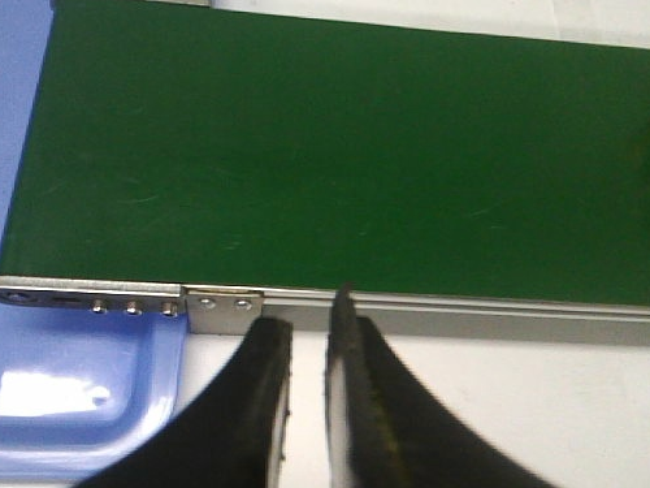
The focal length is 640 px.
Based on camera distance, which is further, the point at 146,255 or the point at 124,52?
the point at 124,52

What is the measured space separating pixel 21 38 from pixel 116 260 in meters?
0.187

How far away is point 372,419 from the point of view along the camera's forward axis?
79 mm

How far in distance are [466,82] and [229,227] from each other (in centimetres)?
14.5

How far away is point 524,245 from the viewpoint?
0.974 ft

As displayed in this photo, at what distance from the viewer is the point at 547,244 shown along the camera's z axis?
299 mm

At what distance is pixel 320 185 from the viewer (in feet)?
0.959

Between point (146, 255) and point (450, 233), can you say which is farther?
point (450, 233)

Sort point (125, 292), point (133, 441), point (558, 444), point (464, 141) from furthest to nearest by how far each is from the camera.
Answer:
1. point (558, 444)
2. point (464, 141)
3. point (133, 441)
4. point (125, 292)

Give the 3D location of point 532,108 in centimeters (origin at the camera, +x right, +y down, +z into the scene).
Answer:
(10.6, -6.9, 32.5)

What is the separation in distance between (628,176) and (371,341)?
0.265 m

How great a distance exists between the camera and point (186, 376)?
316 mm

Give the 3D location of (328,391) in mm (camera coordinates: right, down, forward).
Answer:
(1, 27, 117)

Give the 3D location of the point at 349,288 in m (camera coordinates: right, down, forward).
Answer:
(0.010, 0.019, 0.278)

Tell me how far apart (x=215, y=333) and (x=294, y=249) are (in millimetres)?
73

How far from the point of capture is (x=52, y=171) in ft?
0.904

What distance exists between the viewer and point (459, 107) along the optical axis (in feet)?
1.047

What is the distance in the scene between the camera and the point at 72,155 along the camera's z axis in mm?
280

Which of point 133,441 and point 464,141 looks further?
point 464,141

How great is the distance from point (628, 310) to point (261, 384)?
0.832 ft

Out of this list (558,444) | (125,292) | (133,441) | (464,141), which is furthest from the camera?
(558,444)

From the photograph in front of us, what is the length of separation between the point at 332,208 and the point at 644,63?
19.8cm

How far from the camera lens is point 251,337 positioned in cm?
10.4
